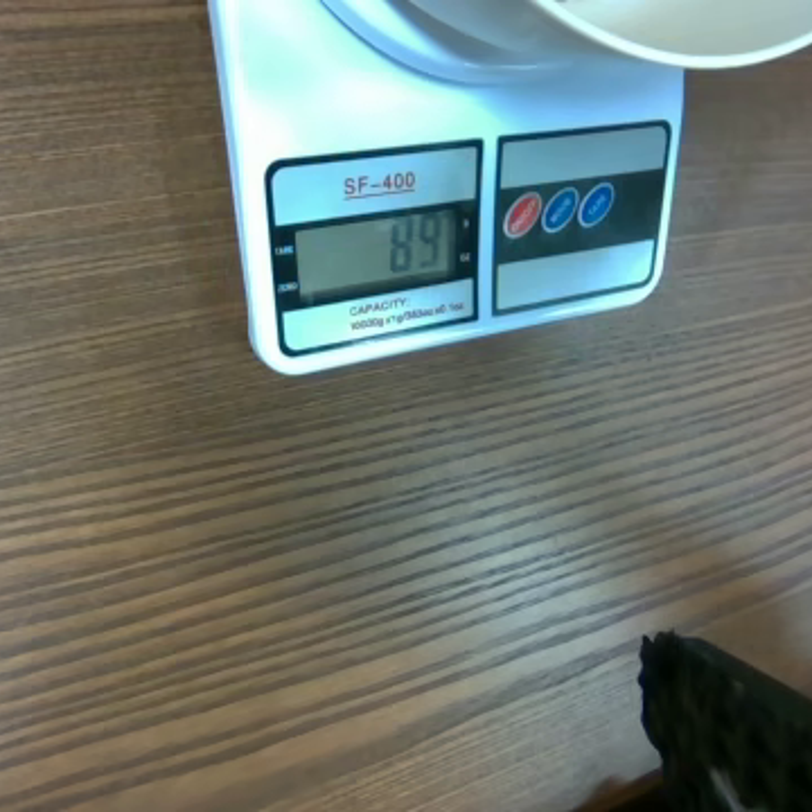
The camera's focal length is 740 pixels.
Determine the left-right offset of the scale at (452, 165) from the fingertips. Round it. Tell me briefly.
It's 0.04 metres to the right.
Distance from the jaw tips to the scale at (452, 165) along the approach axis? Round it. Tell me briefly.
Roughly 0.15 metres.
